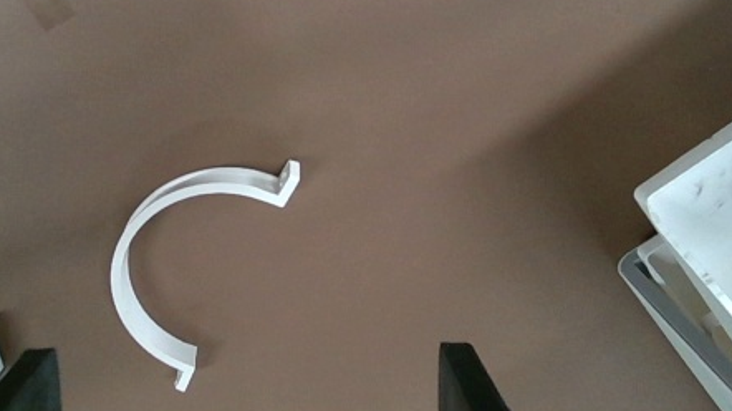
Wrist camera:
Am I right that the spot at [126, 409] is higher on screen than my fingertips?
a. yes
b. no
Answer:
b
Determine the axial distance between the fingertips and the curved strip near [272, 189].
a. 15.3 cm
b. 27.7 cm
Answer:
b
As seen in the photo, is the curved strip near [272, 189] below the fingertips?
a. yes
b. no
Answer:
b
